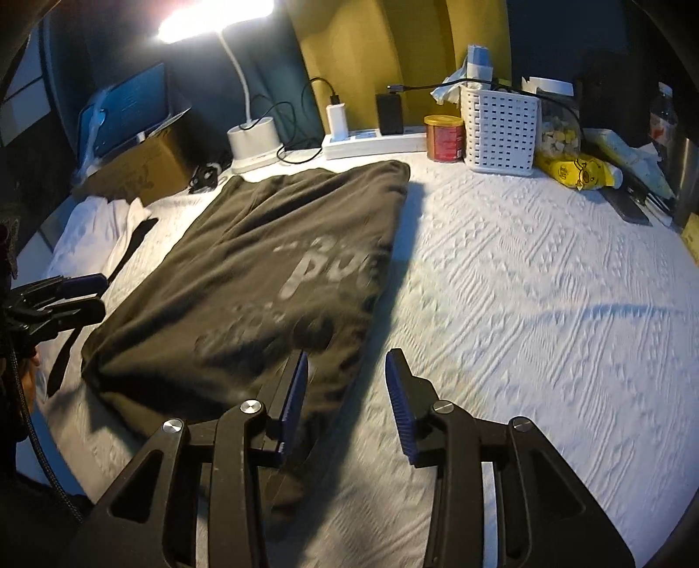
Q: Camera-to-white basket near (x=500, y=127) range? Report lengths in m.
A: 0.249
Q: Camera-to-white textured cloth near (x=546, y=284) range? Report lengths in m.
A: 0.167
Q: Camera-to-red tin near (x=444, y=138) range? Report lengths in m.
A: 0.310
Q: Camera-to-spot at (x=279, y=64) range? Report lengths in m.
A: 0.335
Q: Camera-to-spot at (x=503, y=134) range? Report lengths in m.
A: 0.255
